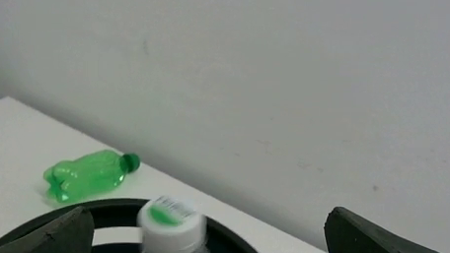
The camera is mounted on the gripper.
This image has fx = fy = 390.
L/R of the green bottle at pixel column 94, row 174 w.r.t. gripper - left
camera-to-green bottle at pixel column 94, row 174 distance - 54.8 cm
